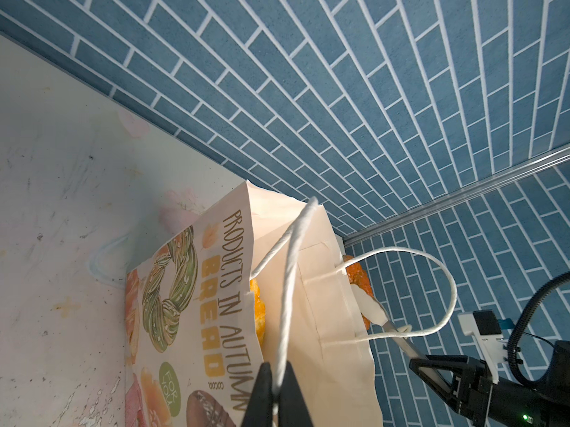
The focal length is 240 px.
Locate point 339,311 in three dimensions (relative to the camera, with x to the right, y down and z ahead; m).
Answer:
(0.050, 0.085, 0.218)

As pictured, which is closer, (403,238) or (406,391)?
(406,391)

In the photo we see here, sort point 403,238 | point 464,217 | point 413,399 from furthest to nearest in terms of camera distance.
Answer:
point 403,238 > point 464,217 > point 413,399

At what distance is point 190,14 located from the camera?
1.216ft

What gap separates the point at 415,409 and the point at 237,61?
1.00 metres

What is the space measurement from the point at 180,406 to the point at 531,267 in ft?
3.00

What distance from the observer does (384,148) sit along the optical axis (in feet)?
2.10

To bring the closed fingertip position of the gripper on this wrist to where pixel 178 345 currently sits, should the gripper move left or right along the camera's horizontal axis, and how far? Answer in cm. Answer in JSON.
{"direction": "left", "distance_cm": 7.6}

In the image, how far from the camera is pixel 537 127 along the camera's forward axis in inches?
24.98

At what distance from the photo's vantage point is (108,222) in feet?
1.12

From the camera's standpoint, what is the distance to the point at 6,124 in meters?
0.30

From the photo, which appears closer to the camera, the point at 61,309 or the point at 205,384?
the point at 205,384

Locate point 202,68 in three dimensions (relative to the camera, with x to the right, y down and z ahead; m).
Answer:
(-0.146, -0.238, 0.434)

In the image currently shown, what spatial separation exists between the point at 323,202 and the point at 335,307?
61.5 centimetres

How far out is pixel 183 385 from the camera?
161mm

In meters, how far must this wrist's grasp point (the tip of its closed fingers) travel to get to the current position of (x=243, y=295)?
0.04

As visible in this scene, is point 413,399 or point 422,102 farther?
point 413,399

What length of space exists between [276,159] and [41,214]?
0.46m

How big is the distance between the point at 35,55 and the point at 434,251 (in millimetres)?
1077

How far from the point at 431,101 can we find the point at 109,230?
64.8 centimetres

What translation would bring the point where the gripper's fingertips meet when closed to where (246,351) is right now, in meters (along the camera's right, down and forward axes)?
(-0.016, 0.009, 0.025)

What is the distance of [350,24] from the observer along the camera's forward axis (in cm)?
40.2

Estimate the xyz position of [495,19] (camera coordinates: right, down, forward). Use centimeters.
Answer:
(34.2, -29.5, 41.9)

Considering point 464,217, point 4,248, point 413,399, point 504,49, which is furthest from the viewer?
point 464,217

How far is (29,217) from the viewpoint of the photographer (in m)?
0.28

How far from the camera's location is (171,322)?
0.606ft

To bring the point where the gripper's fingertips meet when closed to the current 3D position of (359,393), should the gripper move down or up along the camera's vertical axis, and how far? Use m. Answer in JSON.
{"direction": "down", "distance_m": 0.083}
